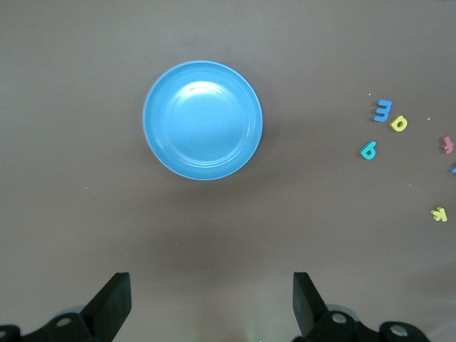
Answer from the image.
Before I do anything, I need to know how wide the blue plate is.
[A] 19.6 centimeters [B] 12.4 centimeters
A
